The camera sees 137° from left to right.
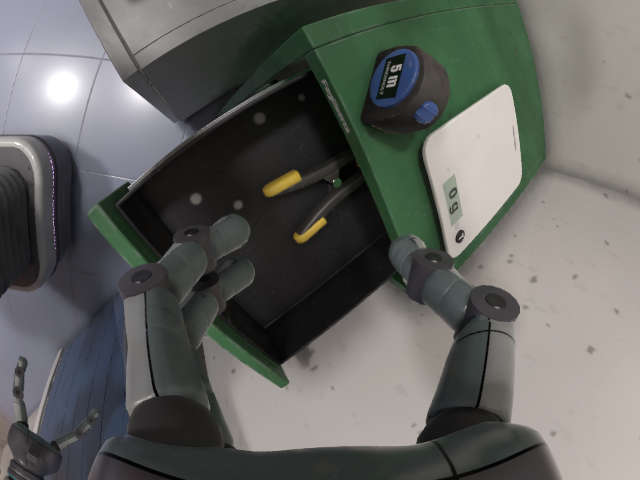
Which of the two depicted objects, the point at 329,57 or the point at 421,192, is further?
the point at 421,192

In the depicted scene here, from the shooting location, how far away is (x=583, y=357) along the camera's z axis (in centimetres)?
19.0

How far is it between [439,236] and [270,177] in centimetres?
22.7

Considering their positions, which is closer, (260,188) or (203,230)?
(203,230)

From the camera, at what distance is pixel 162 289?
0.219 feet

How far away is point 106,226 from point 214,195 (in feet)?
0.491

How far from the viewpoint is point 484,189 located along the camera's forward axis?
0.985 ft

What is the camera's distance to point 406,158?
9.74 inches

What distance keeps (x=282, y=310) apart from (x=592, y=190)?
654mm

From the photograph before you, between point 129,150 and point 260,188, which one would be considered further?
point 129,150

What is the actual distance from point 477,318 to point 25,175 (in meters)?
0.915

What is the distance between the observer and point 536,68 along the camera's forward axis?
316 mm

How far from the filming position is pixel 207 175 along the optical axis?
29.2 centimetres

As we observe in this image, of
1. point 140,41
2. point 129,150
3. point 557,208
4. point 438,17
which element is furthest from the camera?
point 129,150

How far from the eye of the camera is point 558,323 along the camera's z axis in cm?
24.3

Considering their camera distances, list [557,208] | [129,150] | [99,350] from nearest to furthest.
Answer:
[557,208]
[99,350]
[129,150]

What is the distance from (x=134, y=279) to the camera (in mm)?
67

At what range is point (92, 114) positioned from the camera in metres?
0.596

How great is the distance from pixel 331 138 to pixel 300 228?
13.0cm

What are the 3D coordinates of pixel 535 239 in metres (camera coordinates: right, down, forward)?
(0.368, -0.001, 0.352)

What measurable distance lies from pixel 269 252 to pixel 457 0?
0.425m

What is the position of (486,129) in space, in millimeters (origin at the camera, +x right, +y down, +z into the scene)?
(205, -136, 265)

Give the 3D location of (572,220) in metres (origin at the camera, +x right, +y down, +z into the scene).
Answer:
(0.454, -0.035, 0.327)
